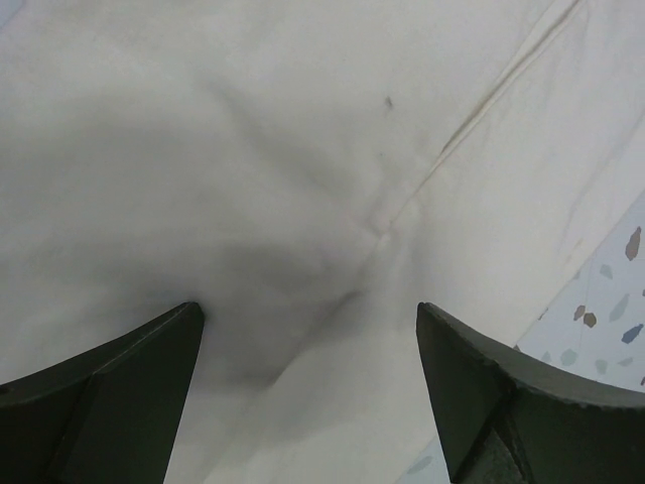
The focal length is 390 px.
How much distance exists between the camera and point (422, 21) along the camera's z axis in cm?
15.1

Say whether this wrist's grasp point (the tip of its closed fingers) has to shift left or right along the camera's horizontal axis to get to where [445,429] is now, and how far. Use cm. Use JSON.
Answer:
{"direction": "right", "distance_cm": 4.2}

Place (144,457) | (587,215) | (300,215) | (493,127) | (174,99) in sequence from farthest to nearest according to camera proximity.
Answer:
(587,215) → (493,127) → (300,215) → (174,99) → (144,457)

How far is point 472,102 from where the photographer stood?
168 millimetres

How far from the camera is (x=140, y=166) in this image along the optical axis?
0.131 metres

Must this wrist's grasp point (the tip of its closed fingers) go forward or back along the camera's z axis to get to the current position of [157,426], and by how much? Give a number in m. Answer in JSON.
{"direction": "back", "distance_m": 0.040}

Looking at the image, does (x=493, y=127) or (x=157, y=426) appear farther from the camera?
(x=493, y=127)

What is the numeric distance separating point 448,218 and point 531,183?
0.049 metres

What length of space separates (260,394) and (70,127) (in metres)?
0.124

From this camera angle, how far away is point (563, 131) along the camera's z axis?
189mm

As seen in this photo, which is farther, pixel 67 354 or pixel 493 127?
pixel 493 127

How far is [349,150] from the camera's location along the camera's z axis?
154mm

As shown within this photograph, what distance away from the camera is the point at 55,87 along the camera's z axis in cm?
11.7

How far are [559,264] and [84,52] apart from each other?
0.766 ft

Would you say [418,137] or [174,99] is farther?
[418,137]

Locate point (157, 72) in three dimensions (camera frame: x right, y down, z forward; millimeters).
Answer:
(-55, -56, 125)

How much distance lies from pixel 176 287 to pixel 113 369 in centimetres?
6.2

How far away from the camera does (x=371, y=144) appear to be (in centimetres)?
15.7

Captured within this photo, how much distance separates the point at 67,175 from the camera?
0.124 metres

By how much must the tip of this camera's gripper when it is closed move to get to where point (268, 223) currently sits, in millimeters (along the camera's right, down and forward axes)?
(-15, -33, 3)

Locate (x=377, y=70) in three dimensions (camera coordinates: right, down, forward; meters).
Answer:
(0.018, -0.067, 0.150)

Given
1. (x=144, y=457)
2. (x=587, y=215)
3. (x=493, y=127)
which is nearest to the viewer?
(x=144, y=457)

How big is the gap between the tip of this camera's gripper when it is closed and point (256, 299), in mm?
23

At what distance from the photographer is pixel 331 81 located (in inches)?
5.69

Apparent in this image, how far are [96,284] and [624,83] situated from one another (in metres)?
0.254

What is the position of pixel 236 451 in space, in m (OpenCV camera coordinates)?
(-0.041, 0.092, 0.174)

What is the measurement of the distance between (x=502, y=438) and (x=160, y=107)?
133 millimetres
